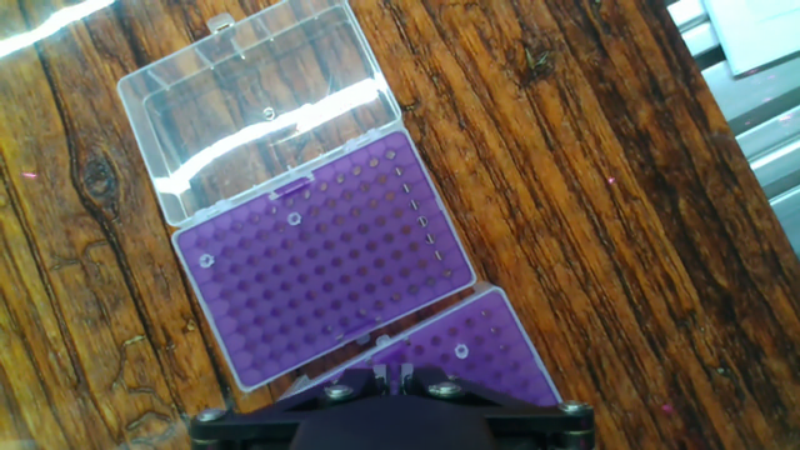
Prompt: Next, the distance between the purple rack located at x=329, y=256 and the lid located at x=251, y=104.
Options: 348 mm | 191 mm | 635 mm | 105 mm
Response: 105 mm

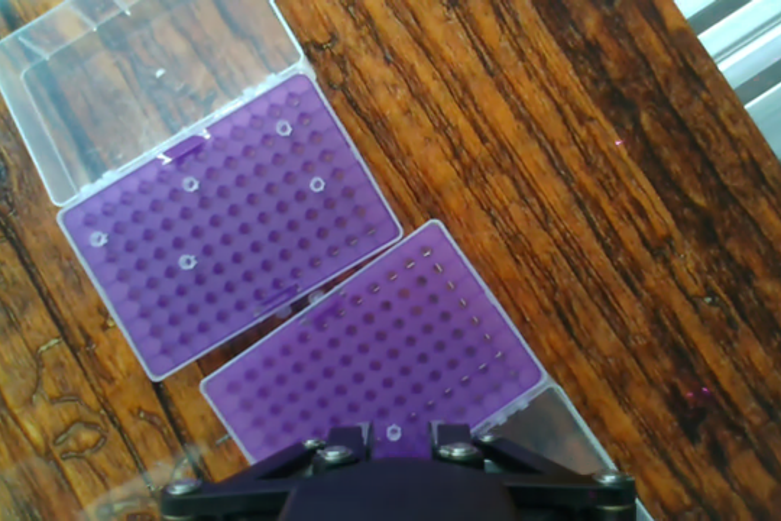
Prompt: Next, the distance between the purple rack located at x=237, y=222 and the lid located at x=122, y=71.
Options: 109 mm | 76 mm
Response: 109 mm

